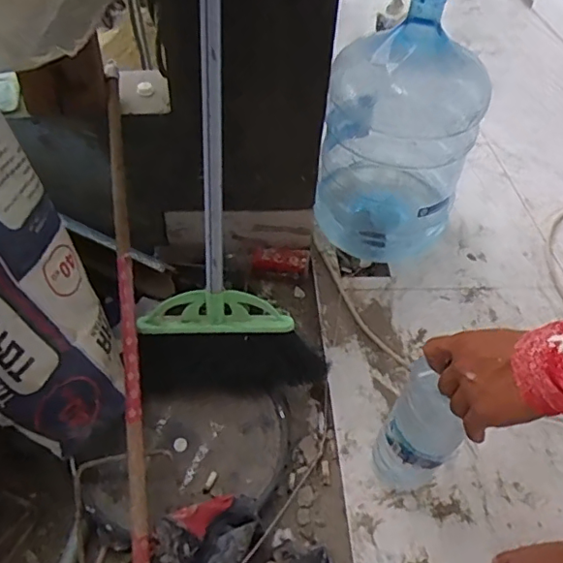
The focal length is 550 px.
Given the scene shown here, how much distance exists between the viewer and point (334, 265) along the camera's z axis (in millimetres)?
1057

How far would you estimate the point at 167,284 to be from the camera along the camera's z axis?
0.918 m

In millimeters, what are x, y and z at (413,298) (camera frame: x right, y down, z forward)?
(246, 32, 1020)

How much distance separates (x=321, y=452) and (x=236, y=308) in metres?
0.244

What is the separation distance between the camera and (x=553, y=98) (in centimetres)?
154.3

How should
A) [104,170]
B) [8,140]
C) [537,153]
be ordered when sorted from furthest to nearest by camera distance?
[537,153]
[104,170]
[8,140]

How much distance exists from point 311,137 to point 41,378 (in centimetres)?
54.8

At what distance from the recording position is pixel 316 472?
2.581ft

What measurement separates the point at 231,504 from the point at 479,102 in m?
0.683

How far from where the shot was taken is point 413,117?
32.93 inches

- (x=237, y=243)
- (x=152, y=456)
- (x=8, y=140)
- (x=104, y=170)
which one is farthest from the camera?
(x=237, y=243)

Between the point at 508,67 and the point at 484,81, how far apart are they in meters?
0.930

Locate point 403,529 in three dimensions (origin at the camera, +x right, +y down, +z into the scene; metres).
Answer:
(0.162, 0.328, 0.734)

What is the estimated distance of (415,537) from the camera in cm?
72.8

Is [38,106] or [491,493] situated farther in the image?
[38,106]

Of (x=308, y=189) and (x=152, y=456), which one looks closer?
(x=152, y=456)

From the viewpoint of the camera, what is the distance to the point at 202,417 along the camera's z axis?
80.1cm

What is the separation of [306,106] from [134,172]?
30.3 cm

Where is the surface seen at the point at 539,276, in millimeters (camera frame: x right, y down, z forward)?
(502, -10, 1064)

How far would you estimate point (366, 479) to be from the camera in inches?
30.39

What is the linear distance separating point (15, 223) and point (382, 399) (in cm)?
58.2

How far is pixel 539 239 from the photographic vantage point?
1133 mm

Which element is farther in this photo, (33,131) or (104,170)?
(104,170)
